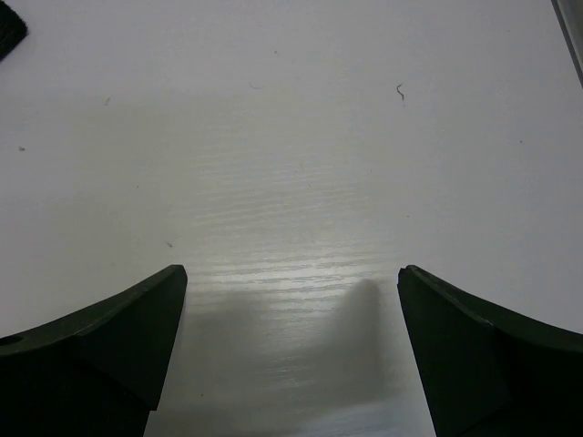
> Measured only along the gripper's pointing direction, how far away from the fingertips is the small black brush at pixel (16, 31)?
Close to 3.7 inches.
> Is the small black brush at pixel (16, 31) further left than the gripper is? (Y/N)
Y.
